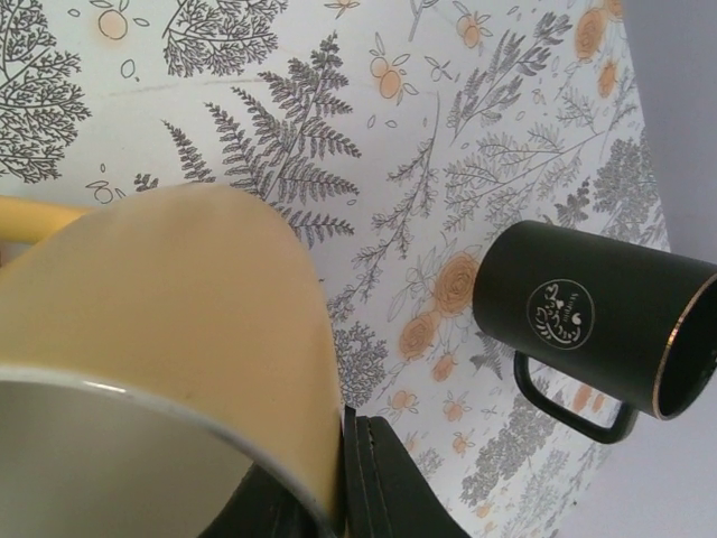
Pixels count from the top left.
(1) What's the distance from my viewpoint to pixel <513, 155>?
A: 183 millimetres B: 298 millimetres
Solution: B
(2) quick q: pixel <677, 363> under 200 millimetres from the cam?
A: No B: Yes
Solution: A
(3) Is pixel <297, 147> nearer to the camera than pixel <58, 333>, or the other way round?
A: pixel <58, 333> B: pixel <297, 147>
Solution: A
(4) depth from camera for pixel <348, 499>
A: 68 millimetres B: 32 millimetres
Solution: A
(5) What distance is pixel <562, 381> from the camera at?
A: 210 millimetres B: 299 millimetres C: 426 millimetres D: 606 millimetres
Solution: C
